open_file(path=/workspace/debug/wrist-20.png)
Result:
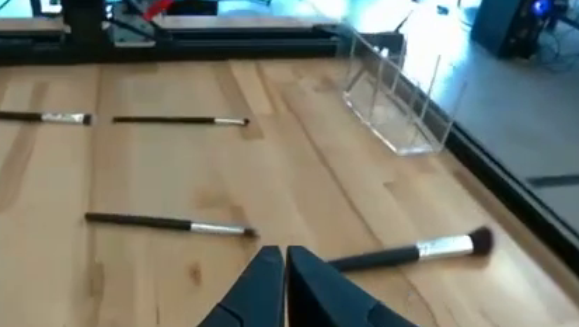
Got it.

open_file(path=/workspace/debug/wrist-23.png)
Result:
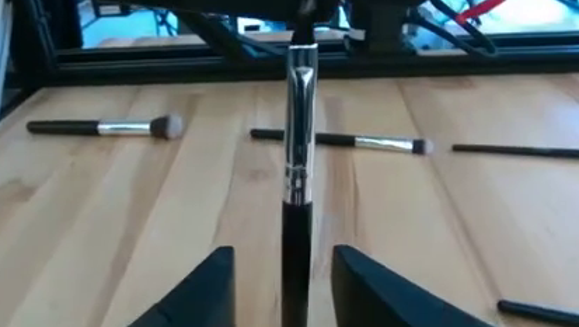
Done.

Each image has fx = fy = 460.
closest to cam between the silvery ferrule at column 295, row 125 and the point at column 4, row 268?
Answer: The silvery ferrule at column 295, row 125.
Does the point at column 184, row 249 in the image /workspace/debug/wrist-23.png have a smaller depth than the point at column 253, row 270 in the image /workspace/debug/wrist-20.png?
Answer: No.
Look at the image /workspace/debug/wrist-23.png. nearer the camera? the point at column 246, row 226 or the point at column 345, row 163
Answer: The point at column 246, row 226.
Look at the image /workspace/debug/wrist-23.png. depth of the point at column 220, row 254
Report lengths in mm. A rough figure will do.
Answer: 98 millimeters.
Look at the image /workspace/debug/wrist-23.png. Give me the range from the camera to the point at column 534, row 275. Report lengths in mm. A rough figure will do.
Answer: 230 millimeters.
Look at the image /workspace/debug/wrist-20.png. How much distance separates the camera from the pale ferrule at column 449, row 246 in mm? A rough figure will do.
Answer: 345 millimeters.
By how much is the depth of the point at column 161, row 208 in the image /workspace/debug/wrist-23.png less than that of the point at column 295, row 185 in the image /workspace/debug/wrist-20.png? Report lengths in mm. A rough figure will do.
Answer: 118 millimeters.
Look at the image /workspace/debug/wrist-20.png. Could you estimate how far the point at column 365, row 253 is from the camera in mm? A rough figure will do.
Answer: 329 millimeters.
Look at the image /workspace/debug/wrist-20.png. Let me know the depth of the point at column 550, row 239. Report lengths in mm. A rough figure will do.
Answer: 369 millimeters.
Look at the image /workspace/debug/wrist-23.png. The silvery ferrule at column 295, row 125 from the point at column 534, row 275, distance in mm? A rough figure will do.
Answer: 198 millimeters.
